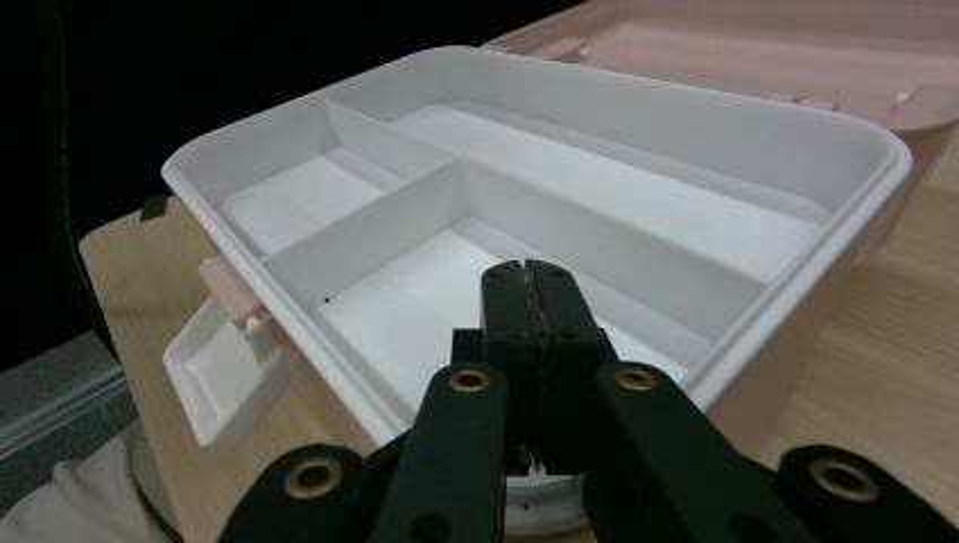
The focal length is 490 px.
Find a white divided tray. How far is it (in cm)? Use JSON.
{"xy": [498, 213], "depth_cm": 16.9}
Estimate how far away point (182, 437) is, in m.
0.25
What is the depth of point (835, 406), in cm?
21.3
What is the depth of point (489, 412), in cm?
6.0
